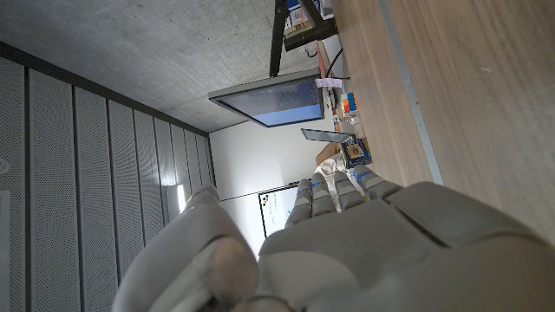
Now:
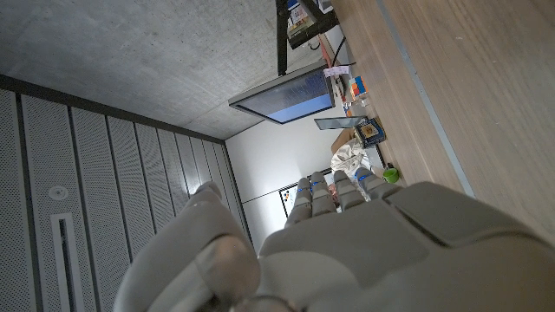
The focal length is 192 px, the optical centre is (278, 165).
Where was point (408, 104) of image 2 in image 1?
[402, 135]
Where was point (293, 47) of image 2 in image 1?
[287, 49]
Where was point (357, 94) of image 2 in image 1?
[347, 111]
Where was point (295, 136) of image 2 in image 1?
[281, 141]
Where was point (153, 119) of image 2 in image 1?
[131, 98]
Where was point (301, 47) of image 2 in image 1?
[297, 51]
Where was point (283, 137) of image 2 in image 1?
[268, 140]
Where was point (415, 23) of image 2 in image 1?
[427, 43]
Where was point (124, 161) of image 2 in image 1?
[88, 140]
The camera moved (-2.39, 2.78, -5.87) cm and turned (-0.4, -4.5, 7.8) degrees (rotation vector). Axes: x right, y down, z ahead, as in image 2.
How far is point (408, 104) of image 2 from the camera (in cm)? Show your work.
Same point in image 1: (402, 135)
Lens distortion: small
With the camera's turn undone = (402, 135) rotated by (0.4, 4.5, -7.8) degrees = (419, 113)
Shift in x = 419 − 408 = 11 px
Pixels from centre = 419 − 278 = 141 px
Depth = (focal length × move right − pixels from centre × move ahead) ÷ shift = (192 × (-2.39) − 141 × (-5.87)) ÷ 11 = (-458.88 − (-827.67)) ÷ 11 = 368.79 ÷ 11 = 33.5 cm
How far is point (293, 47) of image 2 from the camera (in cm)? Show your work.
Same point in image 1: (287, 49)
Lens distortion: small, but non-square pixels can throw off triangulation
Depth by eye ≈ 71.2 cm
